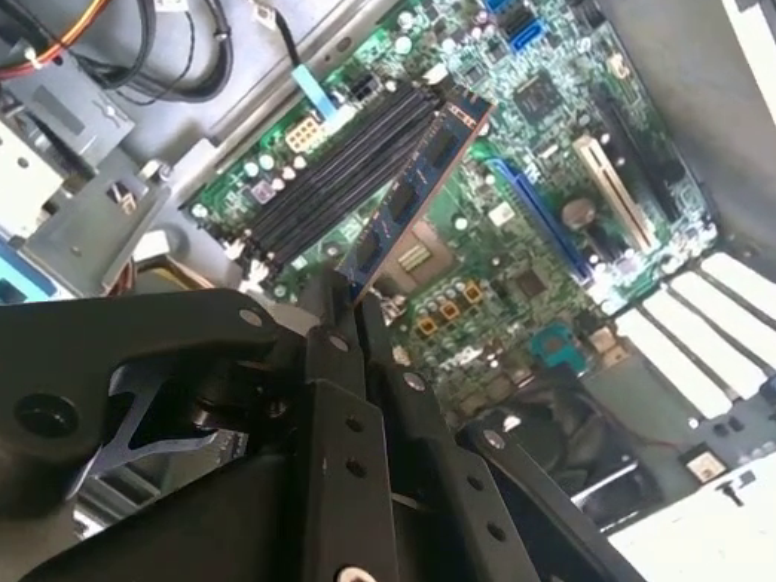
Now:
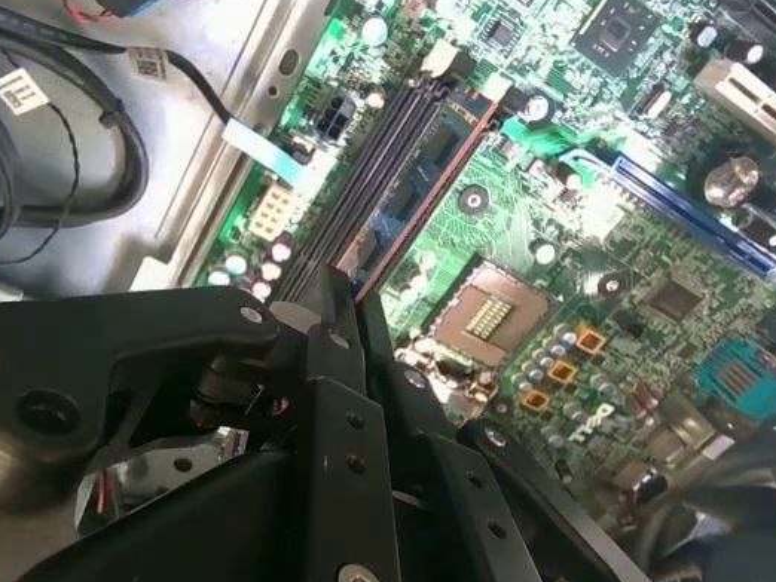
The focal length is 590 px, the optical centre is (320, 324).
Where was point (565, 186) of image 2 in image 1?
[484, 182]
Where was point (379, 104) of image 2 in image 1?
[392, 89]
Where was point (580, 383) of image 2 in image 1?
[458, 326]
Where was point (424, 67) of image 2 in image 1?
[425, 76]
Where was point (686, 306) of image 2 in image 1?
[536, 290]
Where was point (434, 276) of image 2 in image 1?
hidden
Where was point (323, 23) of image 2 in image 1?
[373, 28]
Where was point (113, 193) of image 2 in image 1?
[195, 87]
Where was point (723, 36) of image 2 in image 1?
[593, 123]
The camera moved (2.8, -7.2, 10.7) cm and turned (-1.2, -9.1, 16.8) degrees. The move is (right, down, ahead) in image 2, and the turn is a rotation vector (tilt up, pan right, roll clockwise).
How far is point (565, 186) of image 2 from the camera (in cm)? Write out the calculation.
Same point in image 1: (484, 182)
Lens distortion: small
Corrected for the turn = (484, 182) rotated by (1.2, 9.1, -16.8) degrees = (536, 103)
Disparity in y = 103 - 186 = -83 px
Pixels from centre = 103 - 324 = -221 px
Depth = (focal length · move down - pixels from centre · move ahead) / disparity = (590 · (-7.2) - (-221) · 10.7) / (-83) = (-4248 - (-2364.7)) / (-83) = -1883.3 / (-83) = 22.7 cm
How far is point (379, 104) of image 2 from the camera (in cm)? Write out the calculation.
Same point in image 1: (392, 89)
Lens distortion: small
Corrected for the turn = (392, 89) rotated by (1.2, 9.1, -16.8) degrees = (413, 44)
Disparity in y = 44 - 104 = -60 px
Pixels from centre = 44 - 324 = -280 px
Depth = (focal length · move down - pixels from centre · move ahead) / disparity = (590 · (-7.2) - (-280) · 10.7) / (-60) = (-4248 - (-2996)) / (-60) = -1252 / (-60) = 20.9 cm
